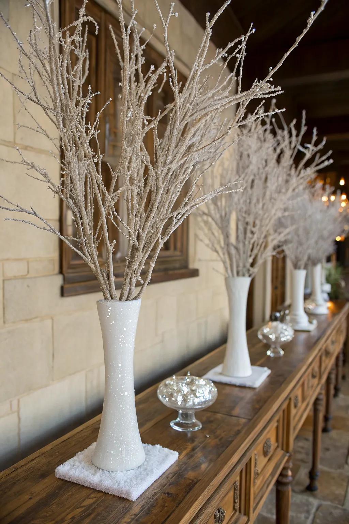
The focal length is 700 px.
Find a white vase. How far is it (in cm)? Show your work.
Location: (119, 388)
Endpoints: (118, 300), (118, 470)
Size in pixels = 470 - 300 = 170 px
True size ≈ 37.9 cm
Depth = focal length * true size / size in pixels = 700 * 37.9 / 170 = 156.1 cm
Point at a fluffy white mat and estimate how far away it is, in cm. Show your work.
Location: (118, 479)
Endpoints: (56, 476), (176, 460)
Size in pixels = sqrt((176 - 56)^2 + (476 - 460)^2) = 121 px
True size ≈ 27.0 cm
Depth = focal length * true size / size in pixels = 700 * 27.0 / 121 = 156.2 cm
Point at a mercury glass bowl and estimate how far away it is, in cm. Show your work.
Location: (186, 399)
Endpoints: (186, 431), (187, 371)
Size in pixels = sqrt((187 - 186)^2 + (431 - 371)^2) = 60 px
True size ≈ 15.9 cm
Depth = focal length * true size / size in pixels = 700 * 15.9 / 60 = 185.5 cm
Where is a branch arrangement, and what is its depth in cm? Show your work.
Location: (260, 193)
Endpoints: (226, 273), (303, 114)
Size in pixels = sqrt((303 - 226)^2 + (273 - 114)^2) = 177 px
True size ≈ 57.4 cm
Depth = focal length * true size / size in pixels = 700 * 57.4 / 177 = 227.0 cm
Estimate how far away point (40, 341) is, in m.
1.93
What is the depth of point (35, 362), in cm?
191.6
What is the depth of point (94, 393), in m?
2.17
